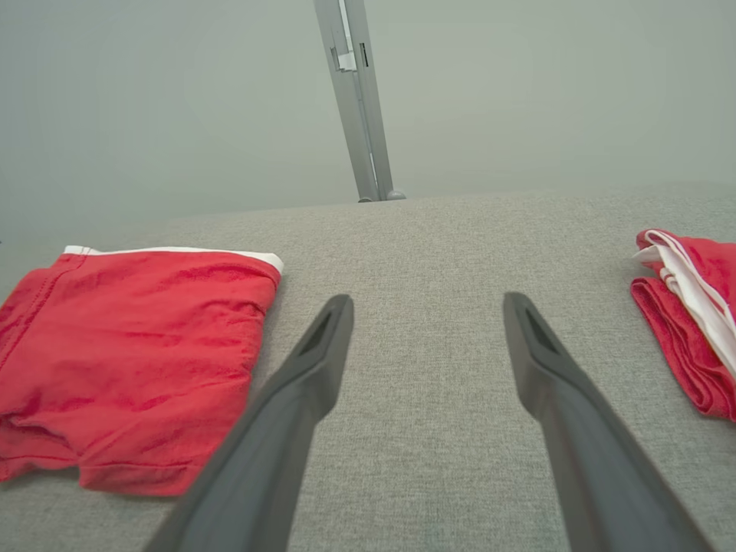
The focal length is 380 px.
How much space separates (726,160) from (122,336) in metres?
0.808

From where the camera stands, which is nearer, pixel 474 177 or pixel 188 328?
pixel 188 328

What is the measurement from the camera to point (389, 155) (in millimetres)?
669

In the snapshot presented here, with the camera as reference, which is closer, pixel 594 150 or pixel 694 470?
pixel 694 470

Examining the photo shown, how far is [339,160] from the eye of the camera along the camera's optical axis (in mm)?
691

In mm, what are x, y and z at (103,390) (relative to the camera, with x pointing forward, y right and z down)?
(211, -140, 61)

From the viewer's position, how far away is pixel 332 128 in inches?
25.72

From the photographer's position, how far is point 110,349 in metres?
0.228

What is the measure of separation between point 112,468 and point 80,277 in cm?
15.5

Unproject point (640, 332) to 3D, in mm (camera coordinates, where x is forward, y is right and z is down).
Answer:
(216, 171, 36)

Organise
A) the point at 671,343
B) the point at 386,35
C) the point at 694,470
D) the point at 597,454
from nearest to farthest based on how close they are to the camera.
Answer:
the point at 597,454 → the point at 694,470 → the point at 671,343 → the point at 386,35

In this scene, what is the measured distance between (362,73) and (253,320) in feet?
1.616

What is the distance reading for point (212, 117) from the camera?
680mm

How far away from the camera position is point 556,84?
21.17 inches

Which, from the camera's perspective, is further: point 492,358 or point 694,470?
point 492,358

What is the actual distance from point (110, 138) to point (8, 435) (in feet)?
2.285

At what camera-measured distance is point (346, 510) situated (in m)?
0.179

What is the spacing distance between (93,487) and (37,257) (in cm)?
40.4

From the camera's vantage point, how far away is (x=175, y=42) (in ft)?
2.008

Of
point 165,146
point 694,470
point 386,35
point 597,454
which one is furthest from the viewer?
point 165,146

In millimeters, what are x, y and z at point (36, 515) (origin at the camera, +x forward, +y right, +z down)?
(208, -176, 127)

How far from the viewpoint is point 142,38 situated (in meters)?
0.617

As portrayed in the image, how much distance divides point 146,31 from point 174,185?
27.3cm
